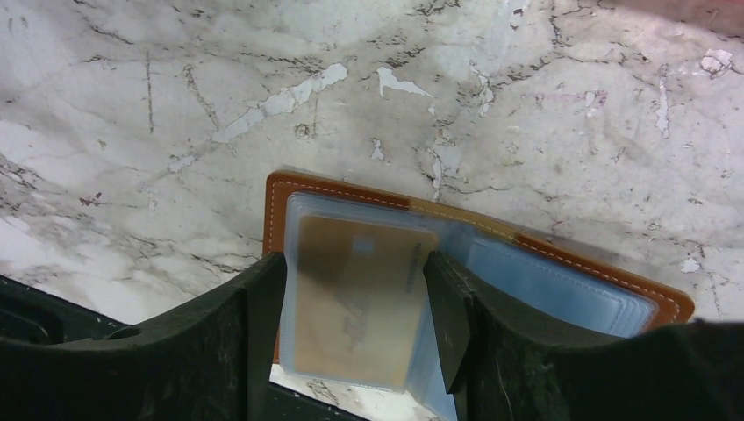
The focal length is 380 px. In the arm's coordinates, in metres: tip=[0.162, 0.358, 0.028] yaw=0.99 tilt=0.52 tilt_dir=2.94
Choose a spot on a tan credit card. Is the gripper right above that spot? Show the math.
Tan credit card: pixel (355, 298)
Going straight down, the gripper lands at: (360, 254)
Gap right in the picture ≈ -0.002 m
Gap up in the picture ≈ -0.022 m
Picture right, in the arm's axes = (cos(yaw), sin(yaw)) = (cos(0.99), sin(0.99)) = (0.549, 0.836)
Picture up, in the arm's axes = (-sin(yaw), cos(yaw)) = (-0.836, 0.549)
Move = gap right × picture right + gap up × picture up = -0.002 × (0.549, 0.836) + (-0.022) × (-0.836, 0.549) = (0.017, -0.014) m
Goal = tip + move = (0.162, 0.358) + (0.017, -0.014) = (0.179, 0.344) m
Distance to move = √(0.017² + (-0.014)²) = 0.022 m
Lined up (within 0.02 m)? 0.022 ≥ 0.02, so no
